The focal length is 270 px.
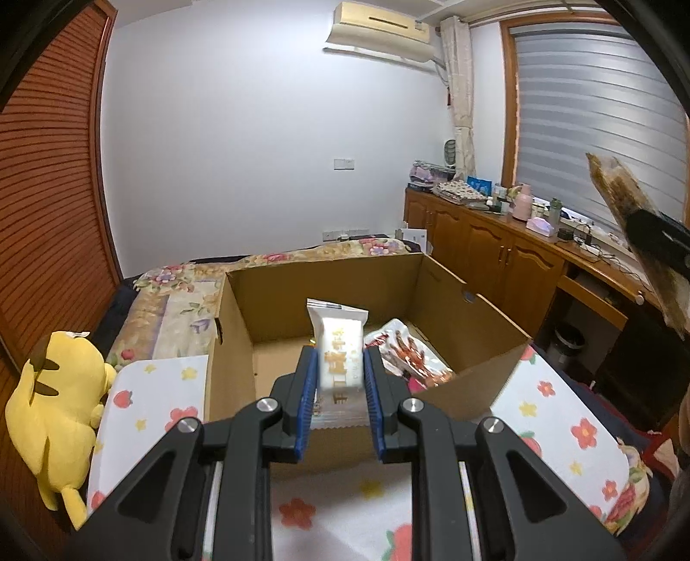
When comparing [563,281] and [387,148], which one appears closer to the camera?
[563,281]

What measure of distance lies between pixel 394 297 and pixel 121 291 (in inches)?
42.41

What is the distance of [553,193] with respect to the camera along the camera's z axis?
50.12 inches

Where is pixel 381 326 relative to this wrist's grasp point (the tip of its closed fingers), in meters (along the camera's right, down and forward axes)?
(0.066, 0.032, 0.313)

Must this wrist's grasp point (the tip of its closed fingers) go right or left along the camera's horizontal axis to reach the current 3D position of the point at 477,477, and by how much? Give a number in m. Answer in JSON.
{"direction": "right", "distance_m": 0.039}

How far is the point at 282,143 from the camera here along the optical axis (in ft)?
5.627

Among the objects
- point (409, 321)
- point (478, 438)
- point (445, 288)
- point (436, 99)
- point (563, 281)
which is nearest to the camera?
point (478, 438)

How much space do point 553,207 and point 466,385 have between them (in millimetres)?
1640

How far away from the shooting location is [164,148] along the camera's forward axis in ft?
4.585

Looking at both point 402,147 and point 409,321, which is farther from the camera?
point 402,147

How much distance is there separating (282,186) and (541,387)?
6.501 feet

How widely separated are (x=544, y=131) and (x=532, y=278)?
1.078m

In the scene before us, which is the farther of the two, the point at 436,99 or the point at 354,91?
the point at 436,99

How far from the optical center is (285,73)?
1.438 metres

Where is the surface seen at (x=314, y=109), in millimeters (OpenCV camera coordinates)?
(-215, -1318, 1658)

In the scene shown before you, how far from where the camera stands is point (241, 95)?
142.5cm

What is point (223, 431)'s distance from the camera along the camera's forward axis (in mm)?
69

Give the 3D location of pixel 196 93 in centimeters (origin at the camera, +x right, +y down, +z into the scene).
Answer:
(-103.3, -136.0, 128.8)

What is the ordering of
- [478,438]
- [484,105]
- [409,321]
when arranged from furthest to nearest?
[484,105] → [409,321] → [478,438]

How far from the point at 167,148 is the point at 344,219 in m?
1.557

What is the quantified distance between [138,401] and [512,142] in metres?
2.285

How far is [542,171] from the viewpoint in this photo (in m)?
1.311

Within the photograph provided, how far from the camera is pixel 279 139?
1.694 m

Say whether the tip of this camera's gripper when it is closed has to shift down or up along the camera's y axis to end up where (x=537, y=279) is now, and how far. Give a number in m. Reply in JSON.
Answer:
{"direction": "up", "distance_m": 0.071}

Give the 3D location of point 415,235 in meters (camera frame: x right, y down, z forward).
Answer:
(0.597, -0.415, 2.101)

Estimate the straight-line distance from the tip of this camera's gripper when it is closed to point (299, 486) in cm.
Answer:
18.3

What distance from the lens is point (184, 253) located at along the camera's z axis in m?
1.841
